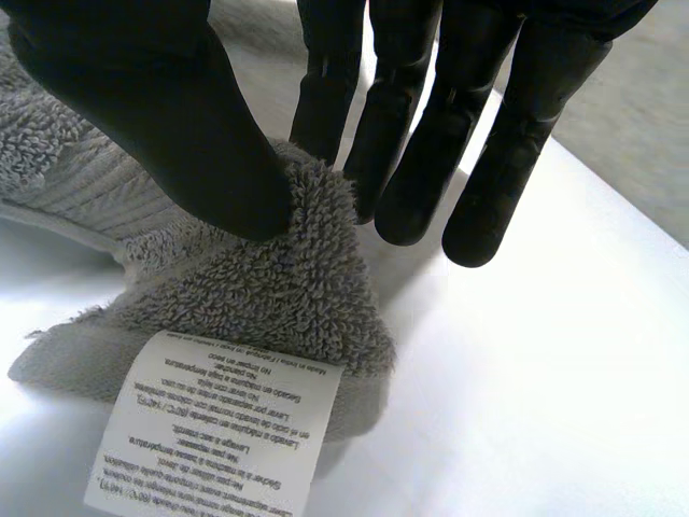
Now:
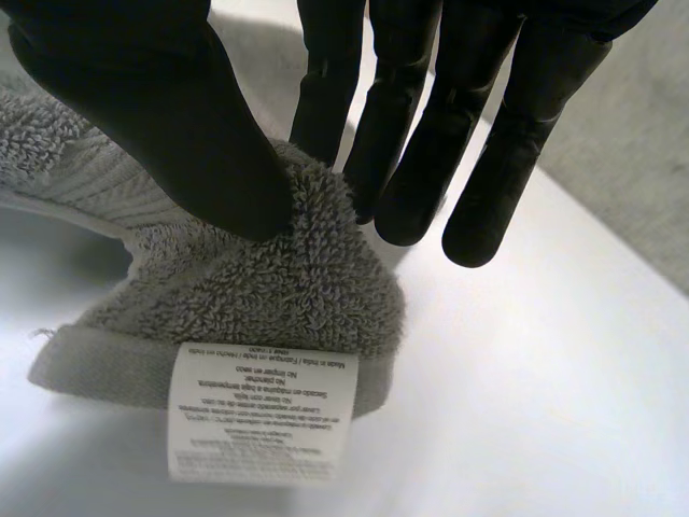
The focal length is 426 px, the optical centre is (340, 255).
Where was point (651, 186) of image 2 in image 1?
out of view
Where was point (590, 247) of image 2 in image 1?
[645, 250]
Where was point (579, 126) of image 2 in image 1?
[631, 118]
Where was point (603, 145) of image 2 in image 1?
[658, 139]
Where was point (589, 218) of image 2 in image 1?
[641, 218]
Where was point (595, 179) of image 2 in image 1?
[649, 175]
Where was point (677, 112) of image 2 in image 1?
out of view
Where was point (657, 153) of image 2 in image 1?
out of view
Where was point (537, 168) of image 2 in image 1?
[583, 164]
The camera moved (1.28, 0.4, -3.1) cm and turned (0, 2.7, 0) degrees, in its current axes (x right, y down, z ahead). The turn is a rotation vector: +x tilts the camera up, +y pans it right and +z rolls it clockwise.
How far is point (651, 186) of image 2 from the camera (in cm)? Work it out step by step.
Same point in image 1: out of view, so can't triangulate
Depth ≈ 54.3 cm
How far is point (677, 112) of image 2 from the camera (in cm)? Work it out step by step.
Same point in image 1: out of view, so can't triangulate
Depth ≈ 50.2 cm
